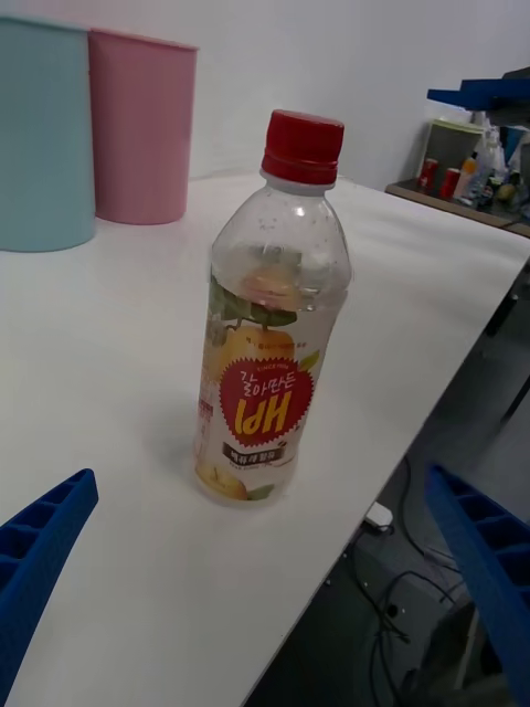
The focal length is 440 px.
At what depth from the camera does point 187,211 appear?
2.276 ft

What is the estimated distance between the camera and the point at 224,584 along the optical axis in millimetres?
221

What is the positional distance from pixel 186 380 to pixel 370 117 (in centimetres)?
124.9

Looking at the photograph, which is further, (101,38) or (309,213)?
(101,38)

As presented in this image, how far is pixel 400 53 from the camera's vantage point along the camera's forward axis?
124.0 cm

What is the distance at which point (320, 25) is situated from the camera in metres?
0.932

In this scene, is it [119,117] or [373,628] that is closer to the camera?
[119,117]

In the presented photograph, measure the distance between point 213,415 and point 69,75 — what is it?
16.10 inches

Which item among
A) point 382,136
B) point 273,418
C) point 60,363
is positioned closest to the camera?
point 273,418

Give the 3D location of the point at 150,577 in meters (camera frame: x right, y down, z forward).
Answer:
(-0.057, 0.112, 0.219)

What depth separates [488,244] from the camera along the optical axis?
2.549ft

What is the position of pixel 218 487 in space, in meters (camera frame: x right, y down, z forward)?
(-0.026, 0.077, 0.253)

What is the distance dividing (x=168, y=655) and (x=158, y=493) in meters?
0.087

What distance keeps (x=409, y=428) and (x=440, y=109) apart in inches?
70.43

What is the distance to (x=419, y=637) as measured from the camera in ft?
3.261

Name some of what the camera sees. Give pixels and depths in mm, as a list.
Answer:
- upright PET bottle (272, 320): 185 mm

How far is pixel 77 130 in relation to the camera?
1.533 feet

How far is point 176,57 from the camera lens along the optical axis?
0.520 meters
